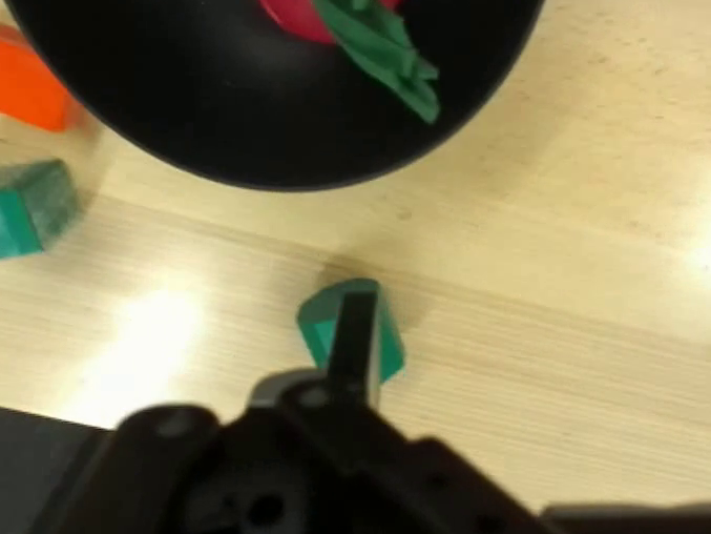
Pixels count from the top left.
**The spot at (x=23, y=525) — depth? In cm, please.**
Approximately 156.5 cm.

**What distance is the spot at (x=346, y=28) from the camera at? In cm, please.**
Approximately 25.4 cm.

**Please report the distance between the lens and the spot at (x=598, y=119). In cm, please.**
Approximately 31.3 cm.

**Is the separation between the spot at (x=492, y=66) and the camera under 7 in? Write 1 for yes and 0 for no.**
0

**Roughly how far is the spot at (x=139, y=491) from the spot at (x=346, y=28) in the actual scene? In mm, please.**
Approximately 190 mm.

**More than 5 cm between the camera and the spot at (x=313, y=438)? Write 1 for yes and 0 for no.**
1

